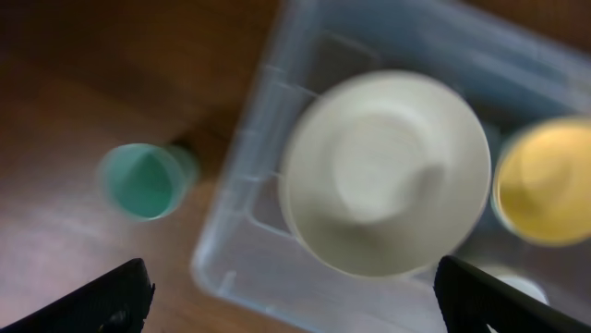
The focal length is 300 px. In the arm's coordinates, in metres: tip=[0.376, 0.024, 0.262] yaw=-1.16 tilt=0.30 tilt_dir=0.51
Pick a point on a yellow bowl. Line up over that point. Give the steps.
Yellow bowl: at (540, 195)
Going straight down, the gripper lands at: (302, 167)
Gap right in the picture ≈ 0.265 m
Gap up in the picture ≈ -0.032 m
Picture right, in the arm's axes = (cos(yaw), sin(yaw)) = (cos(-1.16), sin(-1.16)) = (0.399, -0.917)
Picture up, in the arm's axes = (-sin(yaw), cos(yaw)) = (0.917, 0.399)
Move = gap right · picture right + gap up · picture up = 0.265 · (0.399, -0.917) + (-0.032) · (0.917, 0.399) = (0.076, -0.256) m
Goal = tip + move = (0.376, 0.024) + (0.076, -0.256) = (0.452, -0.232) m
Distance to move = √(0.076² + (-0.256)²) = 0.267 m
Lined up before the move (within 0.02 m)? 0.267 ≥ 0.02, so no
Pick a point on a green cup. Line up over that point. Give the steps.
Green cup: at (130, 169)
Going straight down, the gripper lands at: (302, 167)
Gap right in the picture ≈ -0.180 m
Gap up in the picture ≈ -0.005 m
Picture right, in the arm's axes = (cos(yaw), sin(yaw)) = (cos(-1.16), sin(-1.16)) = (0.399, -0.917)
Picture up, in the arm's axes = (-sin(yaw), cos(yaw)) = (0.917, 0.399)
Move = gap right · picture right + gap up · picture up = -0.180 · (0.399, -0.917) + (-0.005) · (0.917, 0.399) = (-0.076, 0.163) m
Goal = tip + move = (0.376, 0.024) + (-0.076, 0.163) = (0.300, 0.187) m
Distance to move = √((-0.076)² + 0.163²) = 0.180 m
Lined up before the move (within 0.02 m)? 0.180 ≥ 0.02, so no
